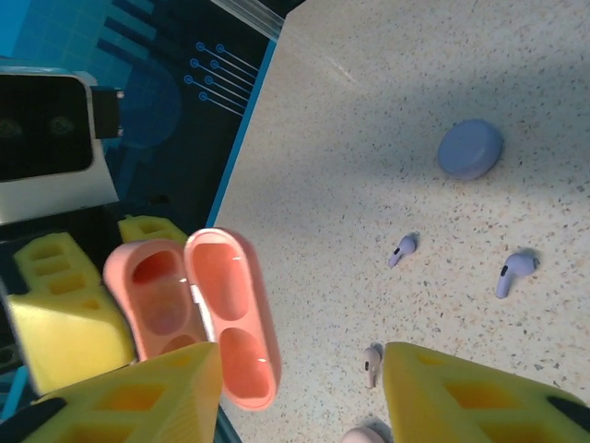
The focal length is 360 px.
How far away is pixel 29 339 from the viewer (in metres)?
0.109

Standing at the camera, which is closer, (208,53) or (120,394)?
(120,394)

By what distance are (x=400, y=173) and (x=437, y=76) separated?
0.336ft

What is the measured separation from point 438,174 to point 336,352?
0.635 ft

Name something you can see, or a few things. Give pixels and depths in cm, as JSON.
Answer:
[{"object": "open salmon charging case", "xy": [198, 309], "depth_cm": 12.2}]

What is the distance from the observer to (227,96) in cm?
79.7

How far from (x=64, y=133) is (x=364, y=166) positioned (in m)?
0.310

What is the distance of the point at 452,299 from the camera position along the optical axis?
273 mm

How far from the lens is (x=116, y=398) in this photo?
0.229 feet

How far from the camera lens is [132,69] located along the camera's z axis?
697 millimetres

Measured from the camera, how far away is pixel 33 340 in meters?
0.109

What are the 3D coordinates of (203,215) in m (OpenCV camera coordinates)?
(-0.208, -0.022, 0.808)

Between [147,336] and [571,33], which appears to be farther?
[571,33]

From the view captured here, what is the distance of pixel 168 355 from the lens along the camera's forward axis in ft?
0.266

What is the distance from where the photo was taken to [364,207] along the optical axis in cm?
38.4

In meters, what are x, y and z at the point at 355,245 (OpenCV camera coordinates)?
(0.062, 0.022, 0.377)

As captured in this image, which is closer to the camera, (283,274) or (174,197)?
(283,274)

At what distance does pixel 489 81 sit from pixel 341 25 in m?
0.320
